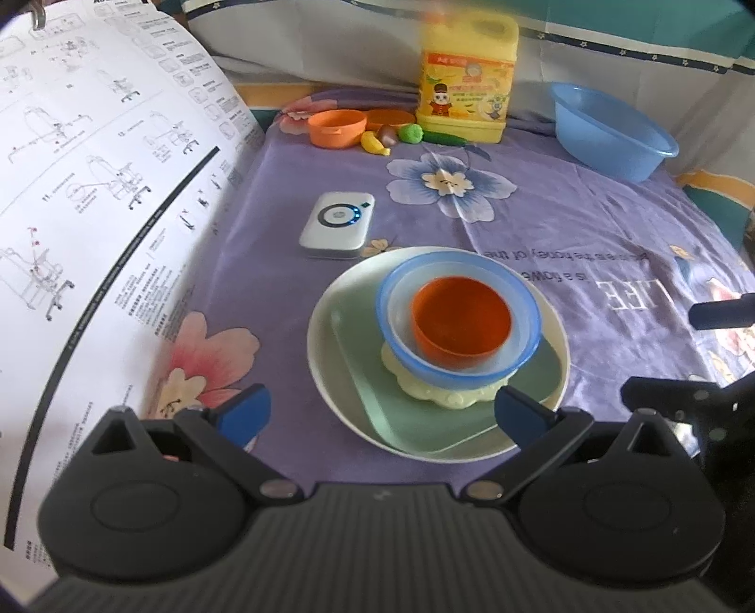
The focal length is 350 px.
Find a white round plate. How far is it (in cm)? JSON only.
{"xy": [329, 371], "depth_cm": 22.5}
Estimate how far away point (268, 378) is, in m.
0.241
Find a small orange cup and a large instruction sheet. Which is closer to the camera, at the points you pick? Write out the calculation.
Small orange cup: at (460, 318), depth ~ 22.8 cm
Large instruction sheet: at (127, 139), depth ~ 29.9 cm
Comparison: 22.8 < 29.9
Closer to the camera: small orange cup
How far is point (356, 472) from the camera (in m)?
0.194
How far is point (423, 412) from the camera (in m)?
0.211
